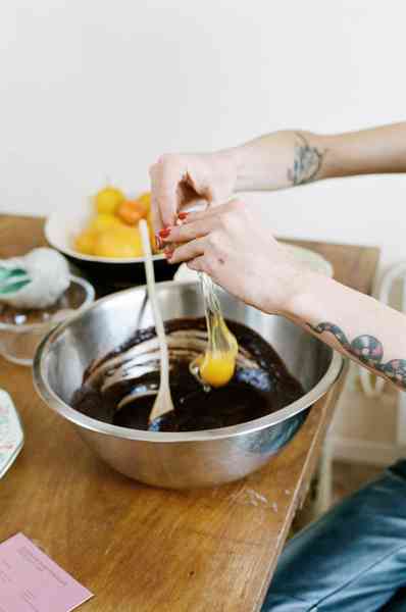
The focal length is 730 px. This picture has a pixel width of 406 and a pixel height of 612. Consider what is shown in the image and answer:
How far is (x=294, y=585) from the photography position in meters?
0.89

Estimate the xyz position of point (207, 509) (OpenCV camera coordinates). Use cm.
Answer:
(0, 21, 76)

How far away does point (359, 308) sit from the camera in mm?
699

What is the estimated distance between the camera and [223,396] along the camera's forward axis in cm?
84

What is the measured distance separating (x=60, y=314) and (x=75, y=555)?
0.45 metres

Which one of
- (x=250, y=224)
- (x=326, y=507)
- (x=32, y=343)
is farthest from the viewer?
(x=326, y=507)

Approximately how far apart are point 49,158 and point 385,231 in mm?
704

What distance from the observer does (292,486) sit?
2.59ft

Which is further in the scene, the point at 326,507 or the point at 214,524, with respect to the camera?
the point at 326,507

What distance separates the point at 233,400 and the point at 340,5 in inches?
29.6

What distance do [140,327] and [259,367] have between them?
0.17 metres

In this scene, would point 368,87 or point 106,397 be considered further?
point 368,87

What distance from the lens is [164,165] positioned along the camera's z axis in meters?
0.90

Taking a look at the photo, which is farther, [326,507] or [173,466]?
[326,507]

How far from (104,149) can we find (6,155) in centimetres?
23

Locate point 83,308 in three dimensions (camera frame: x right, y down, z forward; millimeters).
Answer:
(-151, 3, 920)

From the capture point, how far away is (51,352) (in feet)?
2.76

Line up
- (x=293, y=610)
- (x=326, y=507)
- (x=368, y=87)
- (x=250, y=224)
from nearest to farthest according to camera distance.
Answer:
(x=250, y=224)
(x=293, y=610)
(x=368, y=87)
(x=326, y=507)

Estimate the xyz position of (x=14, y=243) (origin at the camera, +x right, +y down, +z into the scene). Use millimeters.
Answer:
(-357, -119, 1384)

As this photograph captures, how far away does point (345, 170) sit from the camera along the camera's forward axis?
1127mm

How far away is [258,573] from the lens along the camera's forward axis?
0.68 metres

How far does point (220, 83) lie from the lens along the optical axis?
1344 millimetres

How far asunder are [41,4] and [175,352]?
81cm
